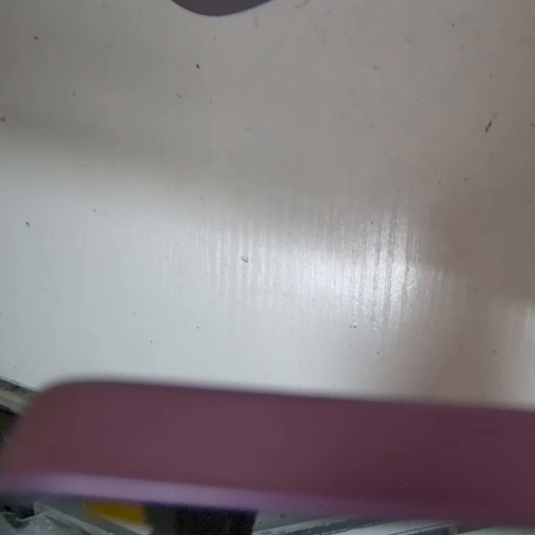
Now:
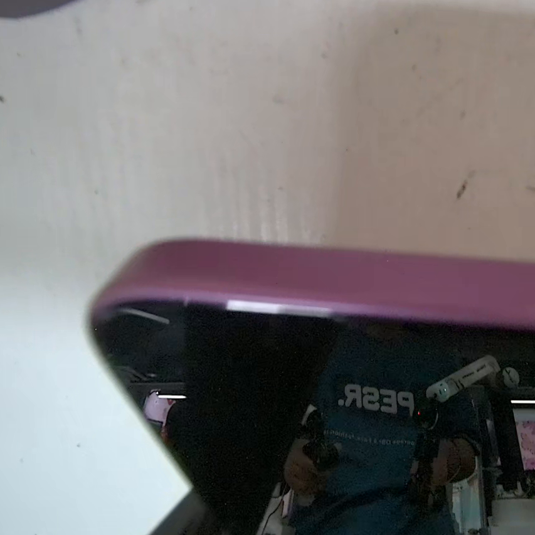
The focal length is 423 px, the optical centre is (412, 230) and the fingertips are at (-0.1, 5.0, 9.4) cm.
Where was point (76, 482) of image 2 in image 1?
[189, 360]
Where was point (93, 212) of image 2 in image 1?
[245, 143]
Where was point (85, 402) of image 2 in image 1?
[210, 291]
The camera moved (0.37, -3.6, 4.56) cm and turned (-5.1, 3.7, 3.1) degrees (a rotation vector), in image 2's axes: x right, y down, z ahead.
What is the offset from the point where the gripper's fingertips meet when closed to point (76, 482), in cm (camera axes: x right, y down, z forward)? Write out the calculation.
Match in image 1: (189, 360)
Lens distortion: small
Corrected for the turn = (189, 360) rotated by (5.1, -3.7, -3.1) degrees = (165, 336)
Shift in y = 336 - 482 = -146 px
Pixels from centre = 336 - 230 = 106 px
Depth = (focal length * move down - pixels from centre * move ahead) / shift = (423 * (-3.6) - 106 * 4.56) / (-146) = (-1522.8 - 483.36) / (-146) = -2006.16 / (-146) = 13.7 cm
Right of the camera ~ -11.0 cm
Down from the camera ~ 7.7 cm
Offset = (right, down, depth) - fingertips = (-11.0, 7.7, 13.7) - (-0.1, 5.0, 9.4) = (-10.9, 2.7, 4.3) cm
Between the fingers? no
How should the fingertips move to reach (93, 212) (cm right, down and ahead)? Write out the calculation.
Match in image 1: (245, 143)
Lens distortion: small
Corrected for the turn = (245, 143) rotated by (5.1, -3.7, -3.1) degrees = (203, 110)
Shift in x = 203 - 93 = 110 px
Pixels from centre = 203 - 412 = -209 px
Depth = (focal length * move right - pixels from centre * move ahead) / shift = (423 * 0.37 - (-209) * 4.56) / 110 = (156.51 - (-953.04)) / 110 = 1109.55 / 110 = 10.1 cm
Right of the camera = (x - centre x) * depth / focal length = (93 - 412) * 10.1 / 423 = -7.6 cm
Down from the camera = (y - centre y) * depth / focal length = (212 - 230) * 10.1 / 423 = -0.4 cm
Offset = (right, down, depth) - fingertips = (-7.6, -0.4, 10.1) - (-0.1, 5.0, 9.4) = (-7.5, -5.4, 0.7) cm
Between the fingers? no
